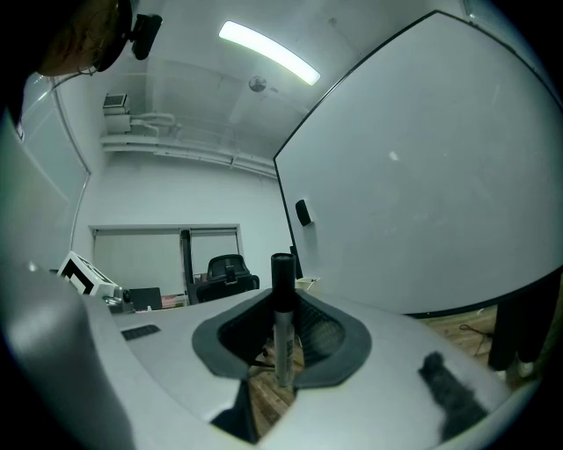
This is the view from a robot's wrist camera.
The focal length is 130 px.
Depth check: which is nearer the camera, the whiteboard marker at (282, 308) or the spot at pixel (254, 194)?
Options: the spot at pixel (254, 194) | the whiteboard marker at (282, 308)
the whiteboard marker at (282, 308)
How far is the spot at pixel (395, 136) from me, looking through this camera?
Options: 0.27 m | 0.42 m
0.27 m
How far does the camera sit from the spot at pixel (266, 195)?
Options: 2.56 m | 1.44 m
2.56 m
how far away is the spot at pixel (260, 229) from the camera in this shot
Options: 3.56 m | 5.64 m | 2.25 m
2.25 m
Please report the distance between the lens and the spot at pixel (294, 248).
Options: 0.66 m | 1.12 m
0.66 m
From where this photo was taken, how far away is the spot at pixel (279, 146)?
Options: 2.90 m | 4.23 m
2.90 m
